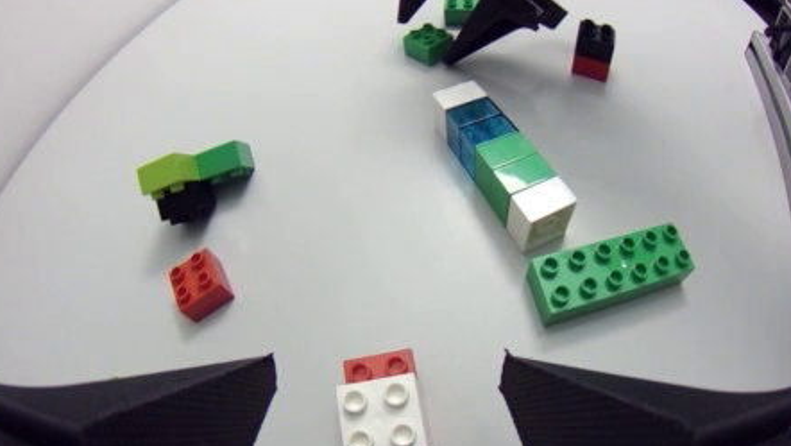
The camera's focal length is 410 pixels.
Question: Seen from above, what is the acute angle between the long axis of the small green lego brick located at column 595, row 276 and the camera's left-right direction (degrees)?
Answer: 11 deg

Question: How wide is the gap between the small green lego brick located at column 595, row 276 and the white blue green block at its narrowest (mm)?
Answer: 12 millimeters

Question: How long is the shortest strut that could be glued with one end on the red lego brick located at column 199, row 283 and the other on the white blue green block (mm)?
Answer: 156 millimeters

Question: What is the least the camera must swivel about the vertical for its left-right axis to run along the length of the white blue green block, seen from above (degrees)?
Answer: 68 deg

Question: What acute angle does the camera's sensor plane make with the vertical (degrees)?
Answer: 55 deg

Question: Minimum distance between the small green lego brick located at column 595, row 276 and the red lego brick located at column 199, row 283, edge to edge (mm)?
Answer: 166 millimeters

